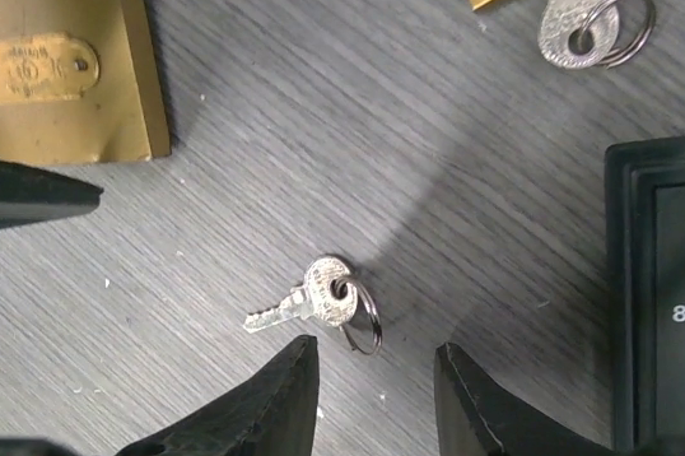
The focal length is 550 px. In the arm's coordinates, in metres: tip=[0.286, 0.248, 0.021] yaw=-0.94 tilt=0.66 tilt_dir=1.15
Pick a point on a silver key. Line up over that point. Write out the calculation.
Silver key: at (560, 9)
Going straight down, the gripper lands at: (386, 340)
Error right in the picture ~ 0.041 m
Error up in the picture ~ 0.083 m
Picture right, in the arm's axes = (cos(yaw), sin(yaw)) = (cos(-0.94), sin(-0.94)) = (0.590, -0.808)
Picture up, in the arm's axes = (-sin(yaw), cos(yaw)) = (0.808, 0.590)
Move = error right * picture right + error up * picture up = 0.041 * (0.590, -0.808) + 0.083 * (0.808, 0.590) = (0.091, 0.016) m
Goal = tip + move = (0.286, 0.248) + (0.091, 0.016) = (0.377, 0.264) m
Length of the move = sqrt(0.091**2 + 0.016**2) = 0.092 m
Already lined up (within 0.02 m)? 0.092 >= 0.02, so no
